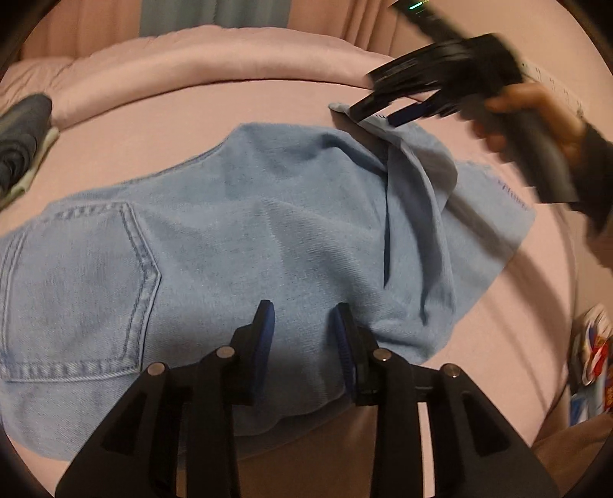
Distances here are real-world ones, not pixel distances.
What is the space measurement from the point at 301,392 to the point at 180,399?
0.06 m

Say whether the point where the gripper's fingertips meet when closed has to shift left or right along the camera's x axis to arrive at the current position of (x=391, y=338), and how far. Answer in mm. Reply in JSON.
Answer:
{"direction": "right", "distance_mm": 45}

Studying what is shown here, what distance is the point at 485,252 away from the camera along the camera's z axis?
17.2 cm

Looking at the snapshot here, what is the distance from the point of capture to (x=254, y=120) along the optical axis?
236mm

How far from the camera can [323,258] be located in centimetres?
12.7

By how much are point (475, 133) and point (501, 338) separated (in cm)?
18.2

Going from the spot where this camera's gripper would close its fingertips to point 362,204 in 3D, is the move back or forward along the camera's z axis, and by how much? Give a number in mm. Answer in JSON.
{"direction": "forward", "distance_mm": 34}

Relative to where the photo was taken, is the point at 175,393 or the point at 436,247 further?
the point at 436,247

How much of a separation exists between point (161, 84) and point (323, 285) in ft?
1.38

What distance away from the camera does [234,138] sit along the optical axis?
176 mm

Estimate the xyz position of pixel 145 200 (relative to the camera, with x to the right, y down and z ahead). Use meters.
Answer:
(-0.115, -0.036, 0.136)

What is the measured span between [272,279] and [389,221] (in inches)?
3.77

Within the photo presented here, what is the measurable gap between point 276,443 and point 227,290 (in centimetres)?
8.1

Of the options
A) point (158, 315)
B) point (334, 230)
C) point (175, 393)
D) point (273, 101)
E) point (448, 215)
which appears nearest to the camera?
point (175, 393)

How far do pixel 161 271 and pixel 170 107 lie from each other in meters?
0.28

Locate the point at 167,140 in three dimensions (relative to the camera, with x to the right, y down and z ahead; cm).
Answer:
(-14.1, -11.2, 19.0)

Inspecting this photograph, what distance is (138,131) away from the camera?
7.86 inches

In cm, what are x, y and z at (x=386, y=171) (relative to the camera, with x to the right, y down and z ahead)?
(7.2, -7.3, 19.9)

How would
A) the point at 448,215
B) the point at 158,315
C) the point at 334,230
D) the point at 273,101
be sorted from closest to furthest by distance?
the point at 158,315, the point at 334,230, the point at 448,215, the point at 273,101

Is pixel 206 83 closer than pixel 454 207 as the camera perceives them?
No

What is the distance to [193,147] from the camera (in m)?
0.19

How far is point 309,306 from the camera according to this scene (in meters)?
0.12

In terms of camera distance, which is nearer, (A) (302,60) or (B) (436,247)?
(B) (436,247)

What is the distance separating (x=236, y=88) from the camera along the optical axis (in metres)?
0.31

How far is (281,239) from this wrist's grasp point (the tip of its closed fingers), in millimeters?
44

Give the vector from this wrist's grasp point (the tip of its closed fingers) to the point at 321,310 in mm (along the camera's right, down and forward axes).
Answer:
(8, -4, -12)

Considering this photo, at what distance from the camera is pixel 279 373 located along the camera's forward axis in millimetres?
99
